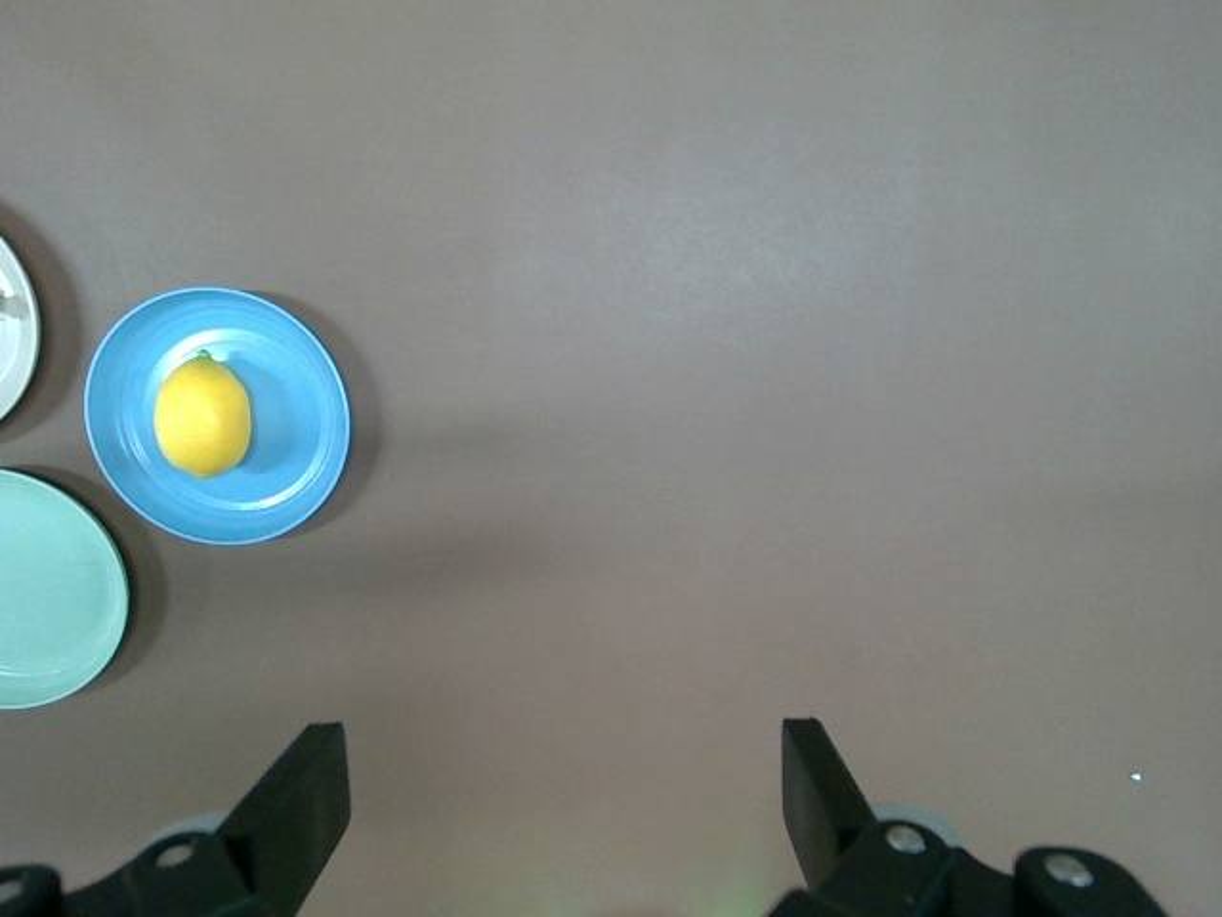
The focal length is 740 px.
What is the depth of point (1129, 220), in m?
0.587
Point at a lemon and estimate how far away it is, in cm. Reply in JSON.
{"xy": [203, 417], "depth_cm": 52.8}
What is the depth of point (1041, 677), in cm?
65.5
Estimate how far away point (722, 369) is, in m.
0.597
